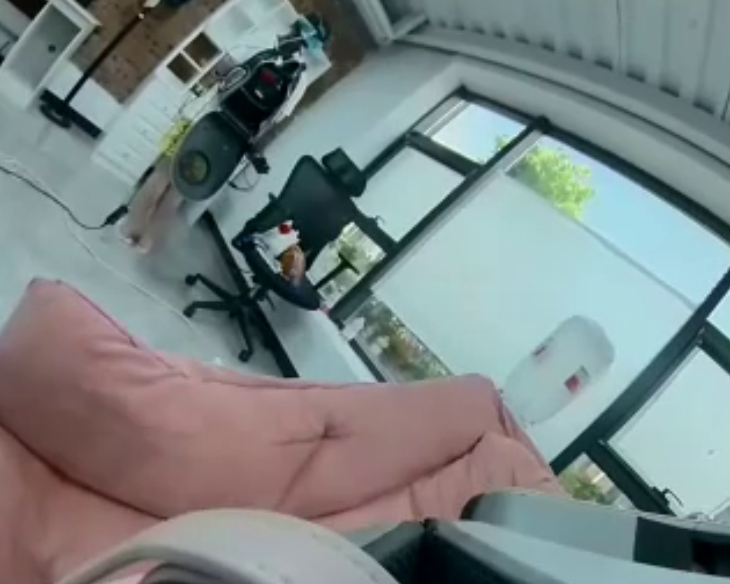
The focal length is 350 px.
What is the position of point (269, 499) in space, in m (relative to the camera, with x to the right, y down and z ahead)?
(-0.142, 0.284, 0.439)

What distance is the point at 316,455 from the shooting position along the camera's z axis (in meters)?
0.483

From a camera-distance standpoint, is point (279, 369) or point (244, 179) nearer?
point (279, 369)

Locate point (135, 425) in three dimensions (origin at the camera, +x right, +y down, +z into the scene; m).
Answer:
(-0.264, 0.140, 0.354)

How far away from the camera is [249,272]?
10.083ft

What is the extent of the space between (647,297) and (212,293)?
9.419 feet

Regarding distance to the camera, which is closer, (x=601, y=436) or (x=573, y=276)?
(x=601, y=436)

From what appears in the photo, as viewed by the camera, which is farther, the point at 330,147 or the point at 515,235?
the point at 330,147

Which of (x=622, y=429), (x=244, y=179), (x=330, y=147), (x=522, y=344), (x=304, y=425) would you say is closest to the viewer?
(x=304, y=425)

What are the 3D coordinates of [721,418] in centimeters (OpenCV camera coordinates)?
(186.7, 61.0, 119.9)

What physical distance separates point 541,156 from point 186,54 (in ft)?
10.268

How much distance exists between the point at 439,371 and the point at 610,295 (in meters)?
1.203

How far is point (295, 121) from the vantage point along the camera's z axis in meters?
3.791

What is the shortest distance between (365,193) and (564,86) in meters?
1.874

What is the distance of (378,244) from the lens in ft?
9.504

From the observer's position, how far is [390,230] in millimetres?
2897

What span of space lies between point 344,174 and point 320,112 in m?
1.617

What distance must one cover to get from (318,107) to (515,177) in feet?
7.483

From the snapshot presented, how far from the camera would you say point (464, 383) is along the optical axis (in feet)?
1.996

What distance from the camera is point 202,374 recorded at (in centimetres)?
47.4

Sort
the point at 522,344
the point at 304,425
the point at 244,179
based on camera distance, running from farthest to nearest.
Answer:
the point at 244,179
the point at 522,344
the point at 304,425

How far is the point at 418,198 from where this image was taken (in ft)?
9.498

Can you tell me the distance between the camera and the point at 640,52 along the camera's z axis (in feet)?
5.450
